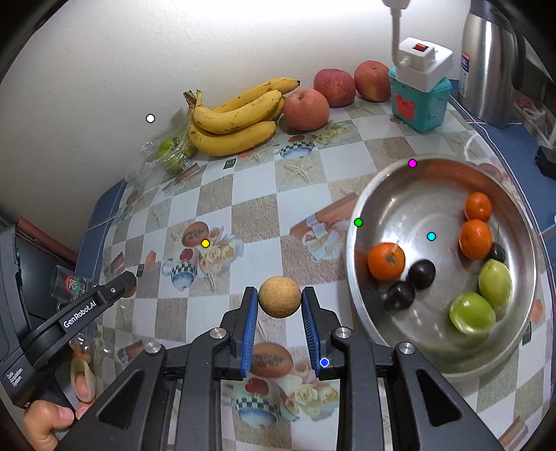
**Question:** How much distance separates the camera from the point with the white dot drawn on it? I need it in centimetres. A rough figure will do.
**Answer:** 39 centimeters

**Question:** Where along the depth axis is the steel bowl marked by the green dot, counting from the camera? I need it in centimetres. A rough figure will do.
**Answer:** 19 centimeters

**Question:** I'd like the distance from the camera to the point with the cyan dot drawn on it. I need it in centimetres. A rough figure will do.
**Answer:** 18 centimeters

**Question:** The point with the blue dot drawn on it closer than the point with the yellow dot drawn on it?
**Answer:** yes

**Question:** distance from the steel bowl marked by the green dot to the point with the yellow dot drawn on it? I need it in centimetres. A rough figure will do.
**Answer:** 20 centimeters

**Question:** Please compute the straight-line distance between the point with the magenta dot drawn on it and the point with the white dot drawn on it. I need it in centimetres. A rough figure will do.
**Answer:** 54 centimeters

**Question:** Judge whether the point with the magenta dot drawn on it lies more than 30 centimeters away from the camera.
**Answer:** no

